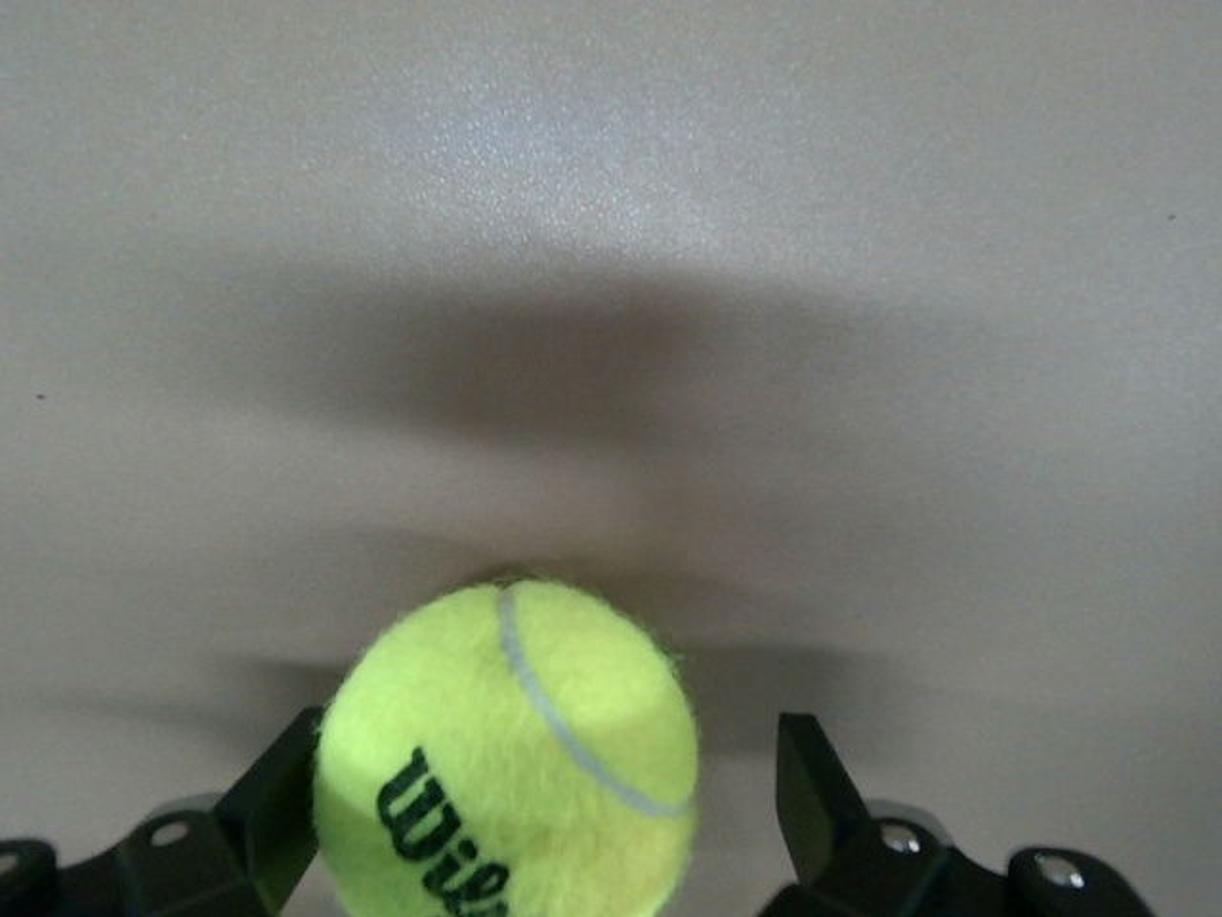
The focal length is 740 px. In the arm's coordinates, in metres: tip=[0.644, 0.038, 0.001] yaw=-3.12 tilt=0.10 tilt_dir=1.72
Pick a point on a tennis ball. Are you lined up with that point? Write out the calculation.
Tennis ball: at (505, 757)
Going straight down, the gripper lands at: (567, 730)
Gap right in the picture ~ -0.008 m
Gap up in the picture ~ 0.023 m (as if seen from straight overhead; perspective puts the point's pixel below the landing spot)
Picture right, in the arm's axes = (cos(yaw), sin(yaw)) = (cos(-3.12), sin(-3.12)) = (-1.000, -0.022)
Picture up, in the arm's axes = (-sin(yaw), cos(yaw)) = (0.022, -1.000)
Move = gap right * picture right + gap up * picture up = -0.008 * (-1.000, -0.022) + 0.023 * (0.022, -1.000) = (0.009, -0.023) m
New position = tip + move = (0.644, 0.038) + (0.009, -0.023) = (0.653, 0.015) m
Distance to move = sqrt(0.009**2 + (-0.023)**2) = 0.025 m
Lined up (within 0.02 m)? 0.025 >= 0.02, so no
